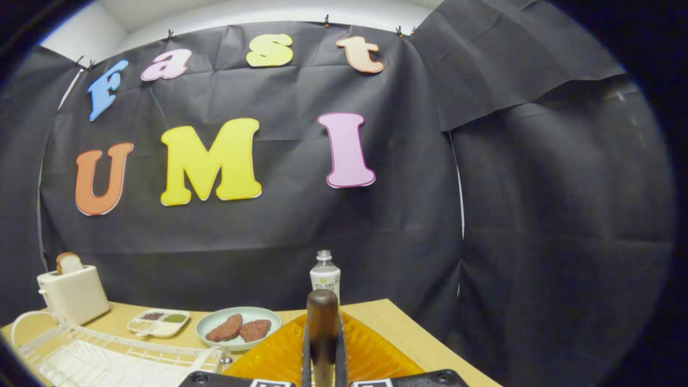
How far apart, point to point, are point (489, 344) and the small divided condiment tray at pixel (159, 321)?
Answer: about 104.1 centimeters
Who is nearer to the camera, point (492, 206) or the small divided condiment tray at pixel (159, 321)?
Answer: the small divided condiment tray at pixel (159, 321)
How far is point (236, 273) from where the picture was taken?
Answer: about 64.5 centimeters
From point (236, 273), how far is point (492, 206)?
Answer: about 86.3 centimeters
Point (166, 160): more than 100 centimeters from the lens or not? Reply YES or NO.
Answer: NO
Depth estimate for point (497, 292), please.
Answer: about 60.6 centimeters
Which is farther out, point (427, 306) or point (155, 210)?
Answer: point (427, 306)
